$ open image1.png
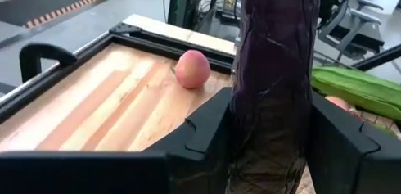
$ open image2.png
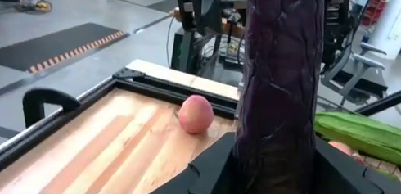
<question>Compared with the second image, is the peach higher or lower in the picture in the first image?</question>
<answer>Higher.</answer>
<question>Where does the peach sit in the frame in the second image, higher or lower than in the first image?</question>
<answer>Lower.</answer>
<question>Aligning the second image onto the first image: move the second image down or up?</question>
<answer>Up.</answer>
